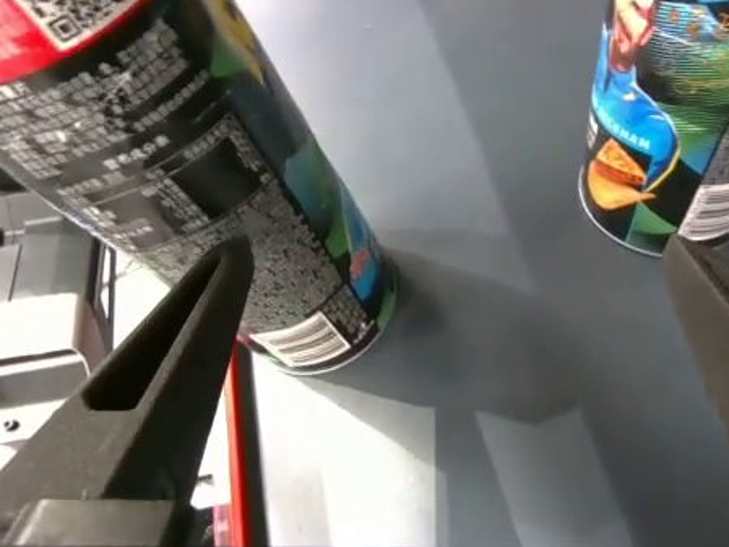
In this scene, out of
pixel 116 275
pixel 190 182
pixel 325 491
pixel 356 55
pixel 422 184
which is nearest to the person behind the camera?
pixel 190 182

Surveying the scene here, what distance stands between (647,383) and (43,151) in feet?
0.60

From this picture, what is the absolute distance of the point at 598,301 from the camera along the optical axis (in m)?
0.20

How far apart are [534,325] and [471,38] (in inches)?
6.67

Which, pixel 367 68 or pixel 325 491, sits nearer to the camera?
pixel 325 491

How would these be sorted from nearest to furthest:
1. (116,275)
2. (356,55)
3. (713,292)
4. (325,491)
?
(713,292), (325,491), (356,55), (116,275)

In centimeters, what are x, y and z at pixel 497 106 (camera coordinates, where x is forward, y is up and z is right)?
(25.4, 8.2, 6.5)

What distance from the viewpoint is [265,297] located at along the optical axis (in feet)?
0.53

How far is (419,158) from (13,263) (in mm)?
385

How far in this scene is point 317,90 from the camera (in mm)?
294

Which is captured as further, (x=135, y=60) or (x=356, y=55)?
(x=356, y=55)

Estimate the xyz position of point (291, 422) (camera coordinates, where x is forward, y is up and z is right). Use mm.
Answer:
(206, -57, -27)

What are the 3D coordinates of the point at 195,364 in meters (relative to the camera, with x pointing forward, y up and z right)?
(0.097, -0.016, -0.030)

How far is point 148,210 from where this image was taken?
0.12 meters

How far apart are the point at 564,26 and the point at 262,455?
0.823 feet

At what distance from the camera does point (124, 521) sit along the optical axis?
0.07 metres

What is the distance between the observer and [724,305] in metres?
0.09

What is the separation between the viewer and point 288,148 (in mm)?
137

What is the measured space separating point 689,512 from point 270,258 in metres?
0.15

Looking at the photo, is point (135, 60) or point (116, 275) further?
point (116, 275)

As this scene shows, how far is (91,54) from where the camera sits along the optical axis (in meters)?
0.10

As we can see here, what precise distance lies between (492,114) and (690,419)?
0.523 feet

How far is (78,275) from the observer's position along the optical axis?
1.499ft
